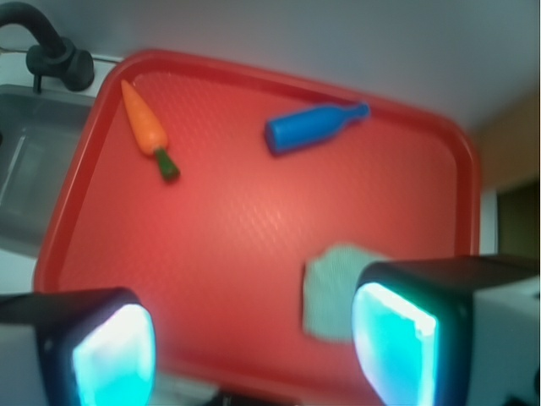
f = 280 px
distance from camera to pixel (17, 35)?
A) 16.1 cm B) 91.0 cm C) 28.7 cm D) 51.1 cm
C) 28.7 cm

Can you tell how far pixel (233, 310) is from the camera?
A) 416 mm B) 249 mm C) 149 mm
B) 249 mm

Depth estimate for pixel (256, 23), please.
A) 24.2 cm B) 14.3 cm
A) 24.2 cm

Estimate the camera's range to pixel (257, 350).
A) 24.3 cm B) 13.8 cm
A) 24.3 cm

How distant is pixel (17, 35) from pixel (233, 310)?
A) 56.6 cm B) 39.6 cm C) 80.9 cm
B) 39.6 cm

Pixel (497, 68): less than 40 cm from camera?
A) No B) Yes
B) Yes

